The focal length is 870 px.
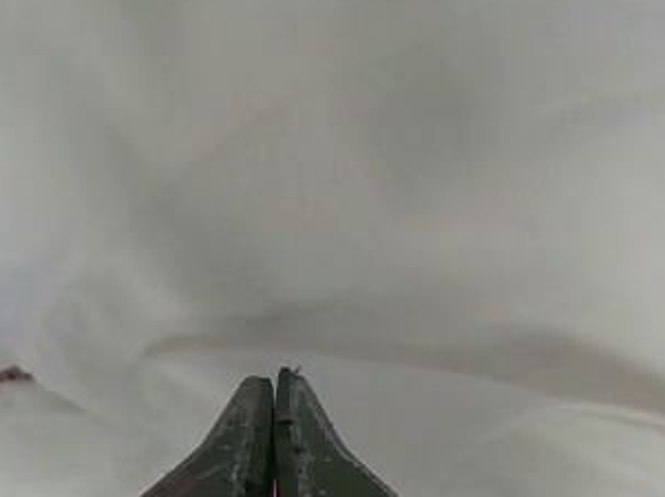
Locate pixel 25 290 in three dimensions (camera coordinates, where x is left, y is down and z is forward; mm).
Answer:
(92, 13, 255)

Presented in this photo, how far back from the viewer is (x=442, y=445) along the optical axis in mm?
238

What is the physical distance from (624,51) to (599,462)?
0.11 meters

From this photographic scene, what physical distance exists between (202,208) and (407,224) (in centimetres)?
5.2

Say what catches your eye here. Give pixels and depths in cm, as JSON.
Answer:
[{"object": "white t-shirt", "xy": [476, 69], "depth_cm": 16.9}]

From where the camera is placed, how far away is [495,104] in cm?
17.2

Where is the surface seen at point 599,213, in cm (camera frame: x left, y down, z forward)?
(-5.4, -0.7, 17.8)

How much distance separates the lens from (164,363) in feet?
0.83

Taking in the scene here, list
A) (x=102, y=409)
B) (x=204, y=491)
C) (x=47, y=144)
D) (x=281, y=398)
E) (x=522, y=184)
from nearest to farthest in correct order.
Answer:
(x=204, y=491) < (x=281, y=398) < (x=522, y=184) < (x=47, y=144) < (x=102, y=409)

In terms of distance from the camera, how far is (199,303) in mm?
234

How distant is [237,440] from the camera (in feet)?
0.35

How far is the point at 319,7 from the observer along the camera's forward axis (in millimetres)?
171

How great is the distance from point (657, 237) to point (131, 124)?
119 millimetres

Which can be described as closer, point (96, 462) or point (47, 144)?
point (47, 144)

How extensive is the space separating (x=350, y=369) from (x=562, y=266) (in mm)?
68

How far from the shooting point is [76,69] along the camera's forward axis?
0.20 m

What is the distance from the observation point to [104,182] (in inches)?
8.57

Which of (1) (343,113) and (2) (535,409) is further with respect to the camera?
(2) (535,409)
